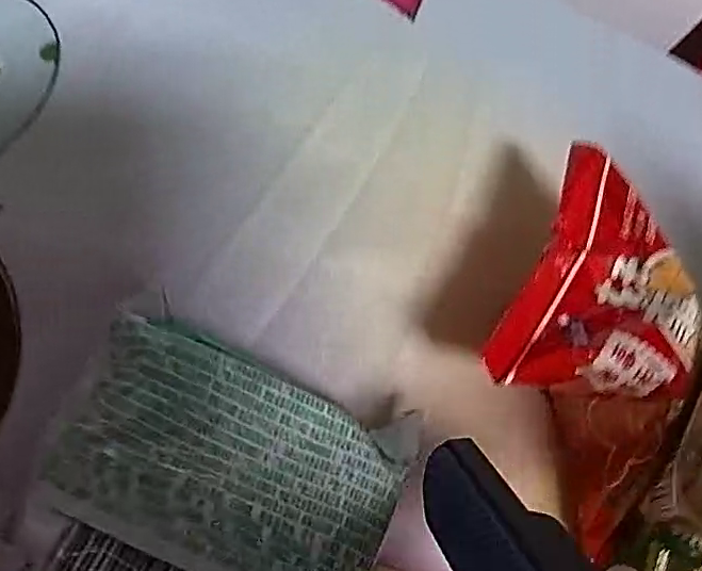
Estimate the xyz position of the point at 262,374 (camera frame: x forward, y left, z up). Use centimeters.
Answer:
(11.5, 1.5, -1.6)

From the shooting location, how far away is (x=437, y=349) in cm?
15.9

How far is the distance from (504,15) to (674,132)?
90 millimetres

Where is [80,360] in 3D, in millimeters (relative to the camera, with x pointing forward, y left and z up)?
(123, 54, -16)

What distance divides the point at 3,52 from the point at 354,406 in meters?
0.122

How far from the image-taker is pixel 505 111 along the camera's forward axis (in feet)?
0.660

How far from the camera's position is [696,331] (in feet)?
0.442

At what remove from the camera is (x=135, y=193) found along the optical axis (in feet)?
0.462

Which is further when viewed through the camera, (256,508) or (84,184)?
(84,184)

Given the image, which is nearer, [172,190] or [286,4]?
[172,190]

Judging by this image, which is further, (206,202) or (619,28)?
(619,28)

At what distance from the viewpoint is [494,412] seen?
0.523 ft

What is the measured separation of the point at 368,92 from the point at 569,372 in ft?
0.310

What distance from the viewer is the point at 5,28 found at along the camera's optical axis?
142mm

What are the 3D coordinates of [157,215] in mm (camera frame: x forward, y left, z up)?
(141, 43, 16)

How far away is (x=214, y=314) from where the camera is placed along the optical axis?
0.454ft

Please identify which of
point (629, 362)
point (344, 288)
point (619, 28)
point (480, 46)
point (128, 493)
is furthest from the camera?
point (619, 28)

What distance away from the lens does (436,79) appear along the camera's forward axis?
0.193 m

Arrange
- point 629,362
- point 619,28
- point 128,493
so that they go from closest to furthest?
1. point 128,493
2. point 629,362
3. point 619,28

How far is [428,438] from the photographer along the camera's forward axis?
0.149 m

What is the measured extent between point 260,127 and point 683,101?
0.695ft

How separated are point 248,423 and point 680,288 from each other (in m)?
0.103

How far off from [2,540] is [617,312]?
13.3 cm
